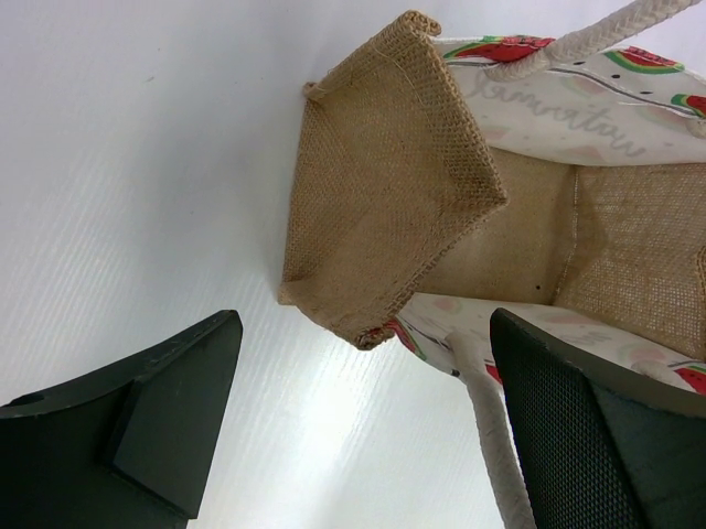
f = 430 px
Q1. Is the distance from the camera to pixel <366, 24> greater than the distance to pixel <579, 78>?
A1. Yep

Q2. Could you estimate how far pixel <574, 19> is from the camera? (Unit: centimeters) Roughly is fine. Number only.
A2. 32

Q3. What distance separates pixel <463, 422> from the camera? (Unit: centimeters) Roughly is fine. Number only.
A3. 33

